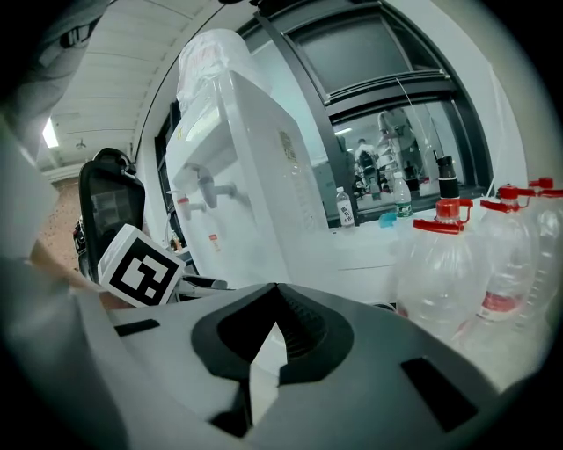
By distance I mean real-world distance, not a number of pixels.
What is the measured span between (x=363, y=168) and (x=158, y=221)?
2842mm

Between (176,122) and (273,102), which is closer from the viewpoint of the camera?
(273,102)

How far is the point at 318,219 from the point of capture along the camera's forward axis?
0.333 m

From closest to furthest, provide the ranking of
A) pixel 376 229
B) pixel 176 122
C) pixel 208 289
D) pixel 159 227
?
pixel 208 289, pixel 376 229, pixel 176 122, pixel 159 227

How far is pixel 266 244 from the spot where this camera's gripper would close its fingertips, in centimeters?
6.6

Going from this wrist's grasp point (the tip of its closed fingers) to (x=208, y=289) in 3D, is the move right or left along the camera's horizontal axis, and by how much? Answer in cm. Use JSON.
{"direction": "left", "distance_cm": 9.1}

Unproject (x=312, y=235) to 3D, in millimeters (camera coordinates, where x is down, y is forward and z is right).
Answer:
(29, 274, 67)

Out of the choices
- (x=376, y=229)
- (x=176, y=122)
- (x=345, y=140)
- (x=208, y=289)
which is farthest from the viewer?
(x=176, y=122)

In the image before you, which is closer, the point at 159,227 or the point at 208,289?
the point at 208,289

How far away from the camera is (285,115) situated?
0.893 feet

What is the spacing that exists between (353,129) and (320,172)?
0.337m

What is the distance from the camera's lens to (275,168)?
0.606ft

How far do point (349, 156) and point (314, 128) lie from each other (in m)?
0.269

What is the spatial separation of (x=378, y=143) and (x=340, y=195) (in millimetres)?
461

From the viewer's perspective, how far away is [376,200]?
2.367ft

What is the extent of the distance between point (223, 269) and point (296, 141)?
0.354 meters

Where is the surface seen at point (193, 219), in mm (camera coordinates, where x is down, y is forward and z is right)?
(-5, 285, -209)

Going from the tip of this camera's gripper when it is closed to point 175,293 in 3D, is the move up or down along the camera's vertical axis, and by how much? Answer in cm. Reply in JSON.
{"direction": "down", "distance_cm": 2.7}

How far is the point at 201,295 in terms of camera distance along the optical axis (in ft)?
0.461

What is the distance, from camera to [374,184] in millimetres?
708

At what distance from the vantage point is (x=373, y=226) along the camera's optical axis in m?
0.572

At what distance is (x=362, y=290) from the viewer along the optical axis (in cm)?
43.7

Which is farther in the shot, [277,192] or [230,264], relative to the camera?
[230,264]

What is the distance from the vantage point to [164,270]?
10.4 centimetres

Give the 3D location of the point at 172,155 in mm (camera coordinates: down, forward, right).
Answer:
(-153, 237, -249)

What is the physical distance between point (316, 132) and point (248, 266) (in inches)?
32.36

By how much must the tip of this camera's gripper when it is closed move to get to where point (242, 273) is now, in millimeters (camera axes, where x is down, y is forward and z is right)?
(53, 146, -71)
